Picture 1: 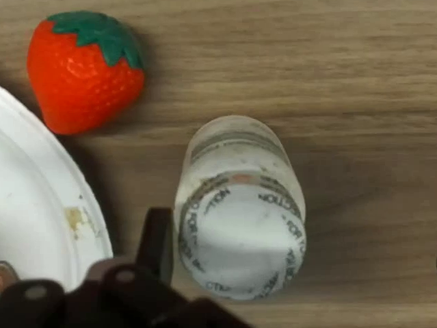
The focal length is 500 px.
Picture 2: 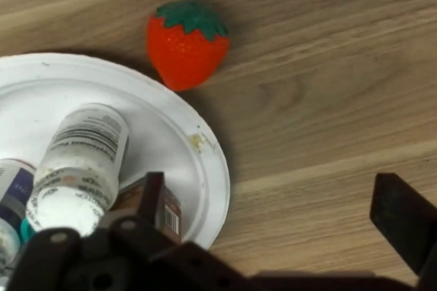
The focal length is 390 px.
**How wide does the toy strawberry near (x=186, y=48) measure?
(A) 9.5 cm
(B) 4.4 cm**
B

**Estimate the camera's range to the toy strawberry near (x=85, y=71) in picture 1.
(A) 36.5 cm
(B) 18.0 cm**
B

